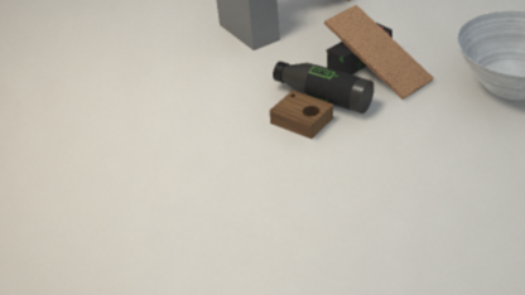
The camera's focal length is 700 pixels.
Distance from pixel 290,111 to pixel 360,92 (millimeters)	97 mm
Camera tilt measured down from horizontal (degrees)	39°
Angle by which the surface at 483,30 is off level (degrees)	59°
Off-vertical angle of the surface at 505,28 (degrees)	32°
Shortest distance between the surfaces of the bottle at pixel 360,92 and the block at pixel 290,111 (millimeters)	8 mm
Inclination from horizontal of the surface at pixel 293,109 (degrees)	0°
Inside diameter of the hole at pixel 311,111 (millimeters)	24 mm
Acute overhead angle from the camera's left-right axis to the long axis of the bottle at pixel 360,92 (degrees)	33°
